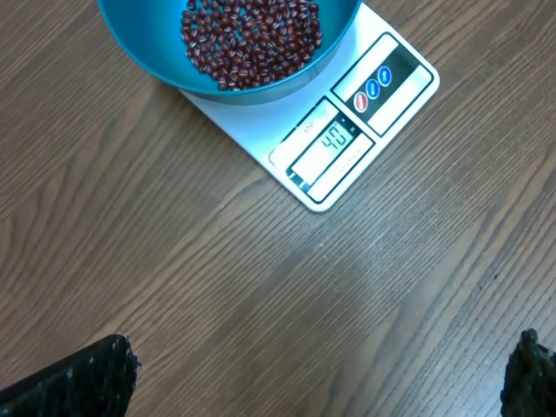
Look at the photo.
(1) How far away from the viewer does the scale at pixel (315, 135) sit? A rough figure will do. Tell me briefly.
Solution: The distance between the lens and the scale at pixel (315, 135) is 31 centimeters.
